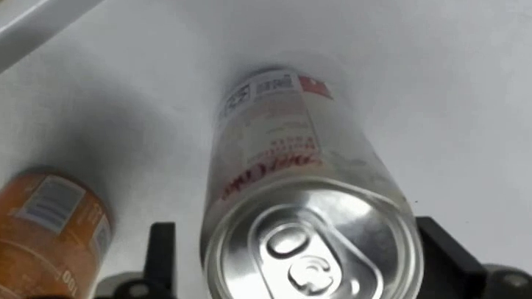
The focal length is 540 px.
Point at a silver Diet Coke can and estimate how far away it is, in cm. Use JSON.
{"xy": [276, 121], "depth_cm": 16.1}
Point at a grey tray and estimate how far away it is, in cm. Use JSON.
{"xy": [482, 99], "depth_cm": 21.6}
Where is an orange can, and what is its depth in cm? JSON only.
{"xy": [11, 246], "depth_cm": 18.4}
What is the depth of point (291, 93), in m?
0.181
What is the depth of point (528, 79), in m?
0.211
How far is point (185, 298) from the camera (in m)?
0.268
